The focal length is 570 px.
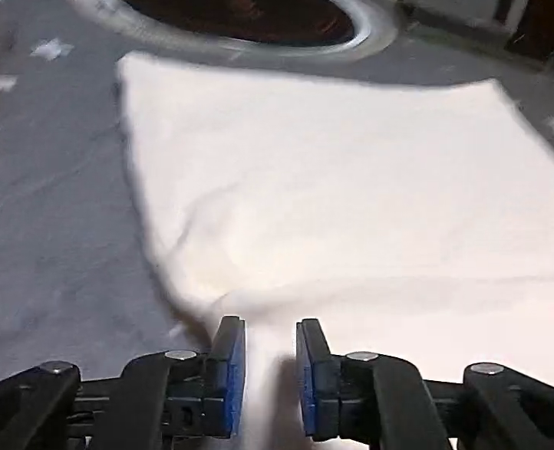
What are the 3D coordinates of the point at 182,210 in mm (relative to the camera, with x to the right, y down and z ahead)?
(-41, -6, 244)

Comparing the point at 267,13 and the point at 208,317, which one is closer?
the point at 208,317

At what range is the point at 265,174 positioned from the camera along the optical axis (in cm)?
28.0

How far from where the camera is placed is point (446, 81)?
0.450m

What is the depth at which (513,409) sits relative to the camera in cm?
8.1

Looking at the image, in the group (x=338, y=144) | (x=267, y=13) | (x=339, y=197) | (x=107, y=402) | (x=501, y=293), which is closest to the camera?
(x=107, y=402)

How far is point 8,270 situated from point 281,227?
0.118 metres

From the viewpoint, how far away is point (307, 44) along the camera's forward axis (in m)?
0.449

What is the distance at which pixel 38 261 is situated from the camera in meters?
0.215

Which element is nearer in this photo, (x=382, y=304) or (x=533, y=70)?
(x=382, y=304)

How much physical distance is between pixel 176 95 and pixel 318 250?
0.432ft

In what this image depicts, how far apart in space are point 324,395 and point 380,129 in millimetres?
262

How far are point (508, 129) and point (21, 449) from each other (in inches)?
15.06

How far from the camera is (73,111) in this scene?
0.984 ft

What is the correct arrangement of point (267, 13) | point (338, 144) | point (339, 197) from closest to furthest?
point (339, 197) → point (338, 144) → point (267, 13)

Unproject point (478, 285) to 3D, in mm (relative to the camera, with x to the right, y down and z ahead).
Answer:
(87, 27, 235)

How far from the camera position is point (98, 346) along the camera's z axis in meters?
0.192

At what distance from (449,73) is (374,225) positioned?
0.260 m

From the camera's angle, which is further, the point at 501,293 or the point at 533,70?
the point at 533,70

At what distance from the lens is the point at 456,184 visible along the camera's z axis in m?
0.314

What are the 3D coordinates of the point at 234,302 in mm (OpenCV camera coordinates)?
(-15, 28, 204)

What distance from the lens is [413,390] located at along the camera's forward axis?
0.091 metres

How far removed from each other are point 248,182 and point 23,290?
0.117 meters
